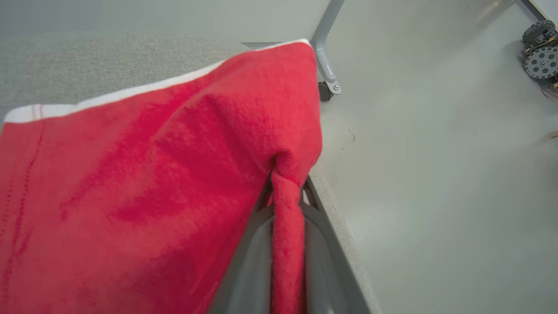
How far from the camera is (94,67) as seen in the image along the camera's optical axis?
175 millimetres

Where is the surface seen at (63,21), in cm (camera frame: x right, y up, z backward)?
(-42.8, 27.0, -42.9)

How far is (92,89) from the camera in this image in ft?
0.548

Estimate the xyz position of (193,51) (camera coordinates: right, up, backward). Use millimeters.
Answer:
(-85, 104, -226)

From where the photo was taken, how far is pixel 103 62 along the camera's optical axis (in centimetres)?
18.1

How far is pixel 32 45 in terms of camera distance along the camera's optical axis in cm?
16.8

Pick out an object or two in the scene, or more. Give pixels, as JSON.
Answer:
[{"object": "grey table leg", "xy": [321, 49]}, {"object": "garment", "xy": [145, 186]}]

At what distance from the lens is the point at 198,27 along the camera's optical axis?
518 millimetres

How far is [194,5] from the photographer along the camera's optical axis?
19.55 inches

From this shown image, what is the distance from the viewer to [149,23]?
48.9 cm

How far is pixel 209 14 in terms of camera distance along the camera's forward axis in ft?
1.723
